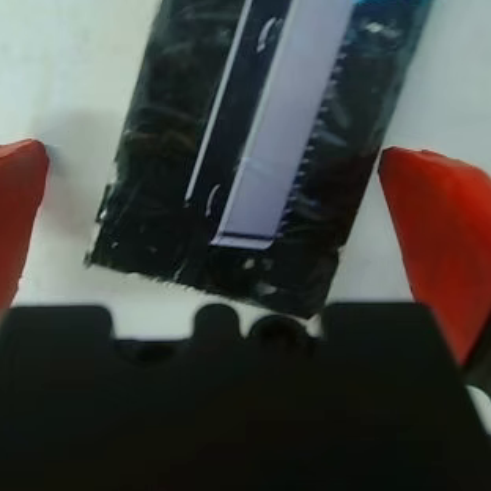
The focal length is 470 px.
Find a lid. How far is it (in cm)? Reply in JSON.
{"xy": [291, 59], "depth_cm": 10.0}
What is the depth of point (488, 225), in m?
0.082
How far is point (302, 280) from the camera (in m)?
0.111
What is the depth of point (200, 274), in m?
0.107
